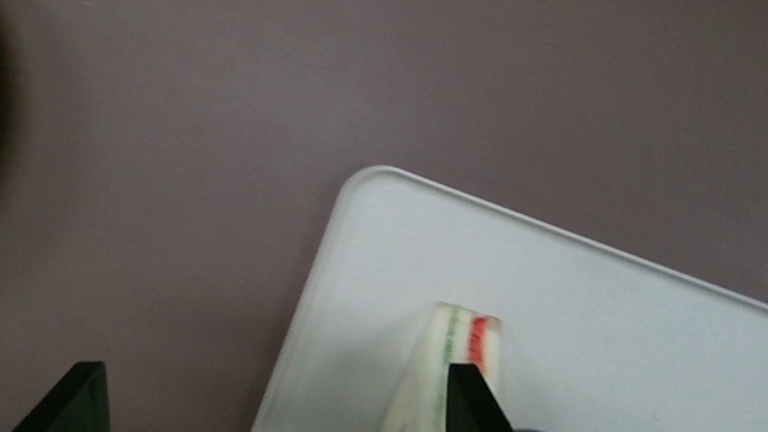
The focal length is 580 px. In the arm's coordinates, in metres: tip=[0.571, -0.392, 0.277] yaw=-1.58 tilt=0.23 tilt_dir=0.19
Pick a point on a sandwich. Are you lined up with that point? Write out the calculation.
Sandwich: at (418, 408)
Going straight down, the gripper lands at: (324, 275)
Error right in the image ≈ 0.062 m
Error up in the image ≈ -0.079 m
Image right, in the arm's axes = (cos(yaw), sin(yaw)) = (cos(-1.58), sin(-1.58)) = (-0.009, -1.000)
Image up, in the arm's axes = (-sin(yaw), cos(yaw)) = (1.000, -0.009)
Move = error right × image right + error up × image up = 0.062 × (-0.009, -1.000) + (-0.079) × (1.000, -0.009) = (-0.080, -0.061) m
Target = tip + move = (0.571, -0.392) + (-0.080, -0.061) = (0.491, -0.453) m
Length of the move = √((-0.080)² + (-0.061)²) = 0.101 m
Lined up (within 0.02 m)? 0.101 ≥ 0.02, so no
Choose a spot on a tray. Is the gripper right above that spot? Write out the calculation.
Tray: at (618, 312)
Going straight down, the gripper lands at: (324, 275)
Error right in the image ≈ 0.217 m
Error up in the image ≈ -0.029 m
Image right, in the arm's axes = (cos(yaw), sin(yaw)) = (cos(-1.58), sin(-1.58)) = (-0.009, -1.000)
Image up, in the arm's axes = (-sin(yaw), cos(yaw)) = (1.000, -0.009)
Move = error right × image right + error up × image up = 0.217 × (-0.009, -1.000) + (-0.029) × (1.000, -0.009) = (-0.031, -0.217) m
Target = tip + move = (0.571, -0.392) + (-0.031, -0.217) = (0.540, -0.609) m
Length of the move = √((-0.031)² + (-0.217)²) = 0.219 m
Lined up (within 0.02 m)? 0.219 ≥ 0.02, so no
